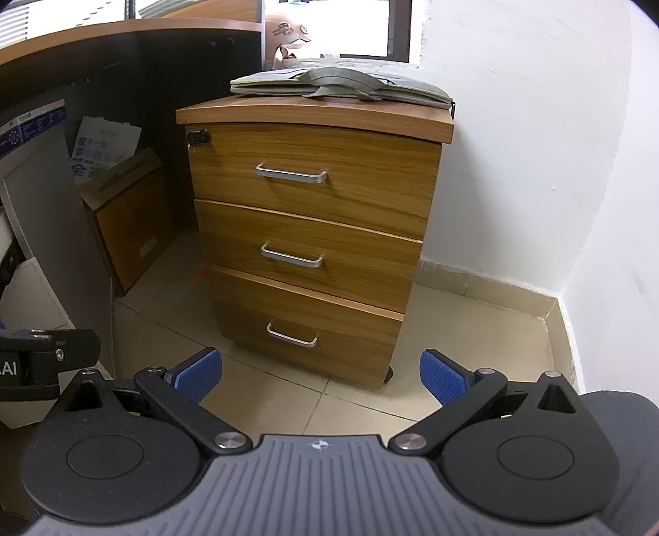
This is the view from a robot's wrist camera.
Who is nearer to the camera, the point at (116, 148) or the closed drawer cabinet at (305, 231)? The closed drawer cabinet at (305, 231)
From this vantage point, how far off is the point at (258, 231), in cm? ~49.6 cm
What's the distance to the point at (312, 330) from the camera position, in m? ~0.572 m
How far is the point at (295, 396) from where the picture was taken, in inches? ~26.0 in
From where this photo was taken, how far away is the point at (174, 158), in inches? ~38.1 in
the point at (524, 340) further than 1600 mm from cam Nope
